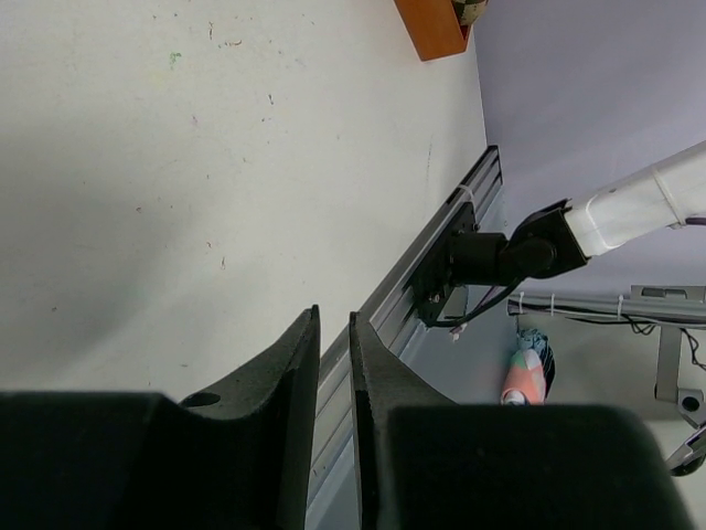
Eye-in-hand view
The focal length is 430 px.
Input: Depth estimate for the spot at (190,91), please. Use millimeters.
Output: About 220 mm.
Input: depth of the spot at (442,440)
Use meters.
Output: About 0.032 m.
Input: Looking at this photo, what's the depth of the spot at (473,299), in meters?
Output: About 0.617 m.
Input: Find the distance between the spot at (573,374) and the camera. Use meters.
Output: About 0.975 m.
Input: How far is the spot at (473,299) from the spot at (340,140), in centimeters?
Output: About 36.5 cm.
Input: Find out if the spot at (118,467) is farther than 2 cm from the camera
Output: Yep.
